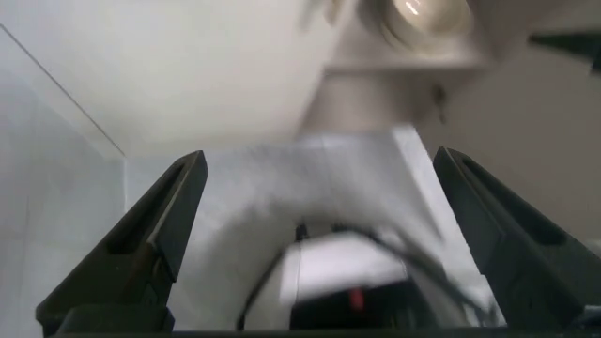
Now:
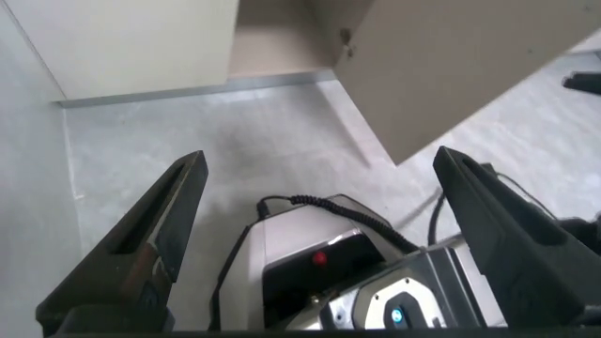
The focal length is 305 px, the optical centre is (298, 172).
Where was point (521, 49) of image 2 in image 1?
out of view
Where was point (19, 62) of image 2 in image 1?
[81, 133]
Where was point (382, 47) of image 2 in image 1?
[488, 125]
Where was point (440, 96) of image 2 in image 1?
[565, 209]
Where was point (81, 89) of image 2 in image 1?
[141, 148]
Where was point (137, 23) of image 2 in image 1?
[203, 99]
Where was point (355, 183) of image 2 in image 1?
hidden
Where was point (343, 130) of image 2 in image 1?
[416, 193]
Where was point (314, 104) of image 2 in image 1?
[386, 159]
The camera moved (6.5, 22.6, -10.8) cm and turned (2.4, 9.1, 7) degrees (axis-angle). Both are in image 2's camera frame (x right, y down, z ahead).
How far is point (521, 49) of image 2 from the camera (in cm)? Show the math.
Match in image 1: out of view, so can't triangulate
Depth by eye ≈ 56.5 cm
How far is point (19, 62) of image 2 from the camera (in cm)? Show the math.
Match in image 1: (81, 133)
Lens distortion: small
Without the rotation = (81, 133) rotated by (-2.4, -9.1, -7) degrees = (-4, 175)
Shift in y = 175 - 62 = 113 px
Pixels from centre = 175 - 172 = 3 px
Depth = (focal length × move down - pixels from centre × move ahead) / shift = (305 × 22.6 - 3 × (-10.8)) / 113 = (6893 - (-32.4)) / 113 = 6925.4 / 113 = 61.3 cm
